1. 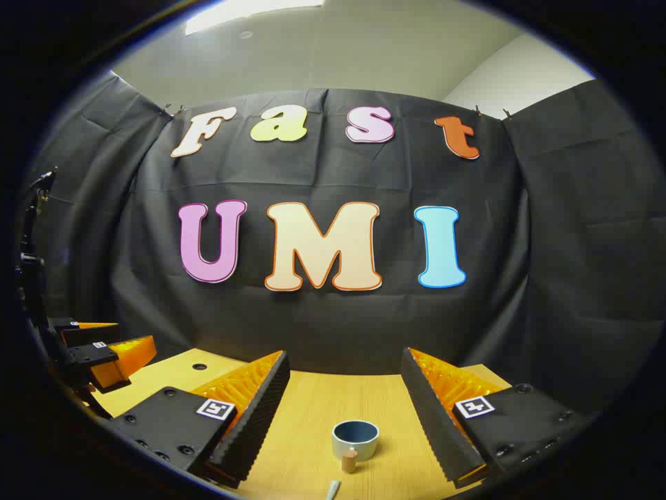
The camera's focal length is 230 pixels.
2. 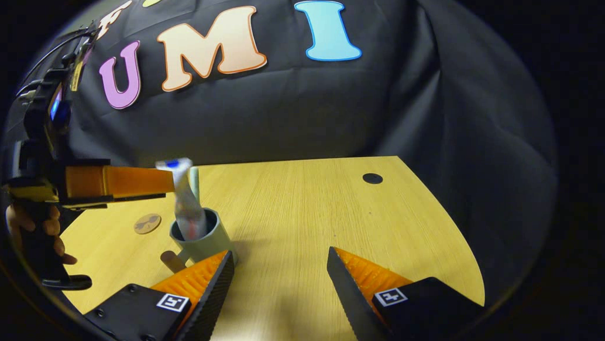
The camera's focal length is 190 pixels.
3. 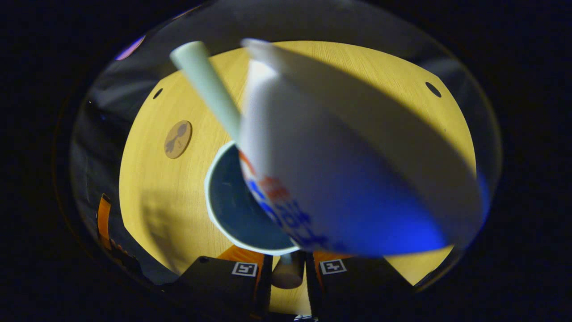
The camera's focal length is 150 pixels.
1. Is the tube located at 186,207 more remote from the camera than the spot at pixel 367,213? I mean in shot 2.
No
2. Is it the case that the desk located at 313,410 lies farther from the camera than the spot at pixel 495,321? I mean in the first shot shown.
No
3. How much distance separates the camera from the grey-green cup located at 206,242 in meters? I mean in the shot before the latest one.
That's 0.191 m.
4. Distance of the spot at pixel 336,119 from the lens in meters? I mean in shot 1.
It's about 0.785 m away.
